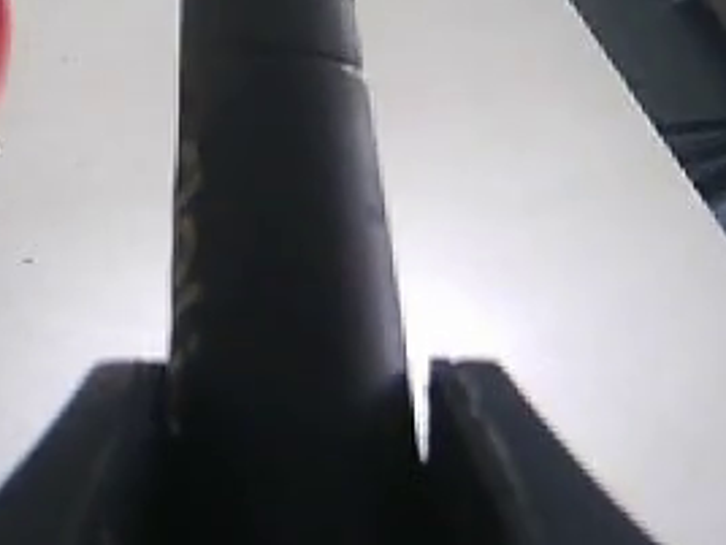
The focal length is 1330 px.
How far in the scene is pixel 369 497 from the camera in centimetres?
10.5

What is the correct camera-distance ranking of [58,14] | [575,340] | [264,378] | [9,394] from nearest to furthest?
1. [264,378]
2. [9,394]
3. [58,14]
4. [575,340]

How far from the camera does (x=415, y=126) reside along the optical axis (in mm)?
612

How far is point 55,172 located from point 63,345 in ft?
0.196

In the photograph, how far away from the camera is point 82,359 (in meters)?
0.369

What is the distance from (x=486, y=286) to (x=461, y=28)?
0.639 ft

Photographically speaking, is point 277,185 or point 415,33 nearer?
point 277,185

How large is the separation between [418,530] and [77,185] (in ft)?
1.026

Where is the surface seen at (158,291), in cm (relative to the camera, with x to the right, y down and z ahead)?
(-6.3, 0.6, 40.9)

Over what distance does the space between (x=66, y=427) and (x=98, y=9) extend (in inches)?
14.90

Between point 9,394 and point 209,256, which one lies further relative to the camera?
point 9,394

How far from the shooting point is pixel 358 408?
10.8 cm

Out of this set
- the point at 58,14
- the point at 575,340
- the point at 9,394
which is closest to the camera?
the point at 9,394

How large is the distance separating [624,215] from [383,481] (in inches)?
26.51

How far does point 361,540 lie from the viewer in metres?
0.103

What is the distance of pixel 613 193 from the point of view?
0.769 m

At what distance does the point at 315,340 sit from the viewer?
4.33 inches

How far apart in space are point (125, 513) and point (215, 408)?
0.053 ft

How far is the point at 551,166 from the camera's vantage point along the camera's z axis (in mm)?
717

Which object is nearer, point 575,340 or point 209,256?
point 209,256

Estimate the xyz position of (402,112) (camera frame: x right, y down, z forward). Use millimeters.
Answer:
(18, -73, 608)

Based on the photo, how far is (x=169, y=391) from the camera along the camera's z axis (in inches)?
4.38

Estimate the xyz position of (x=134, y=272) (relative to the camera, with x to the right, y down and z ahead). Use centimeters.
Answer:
(-6.9, 0.0, 40.4)
